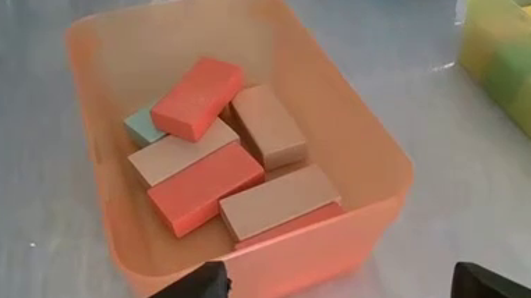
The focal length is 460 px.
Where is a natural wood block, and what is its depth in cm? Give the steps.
Position in the image: (258, 209)
Endpoints: (225, 223), (330, 179)
Apparent size = sqrt((330 - 225)^2 + (223 - 179)^2) = 114 px
Actual size: about 6.2 cm
Depth = focal length * actual size / apparent size = 460 * 6.2 / 114 = 25.0 cm
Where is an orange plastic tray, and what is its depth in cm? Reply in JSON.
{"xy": [137, 45], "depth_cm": 27.3}
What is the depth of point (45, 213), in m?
0.26
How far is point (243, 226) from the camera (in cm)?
23.4
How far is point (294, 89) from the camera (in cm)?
28.4
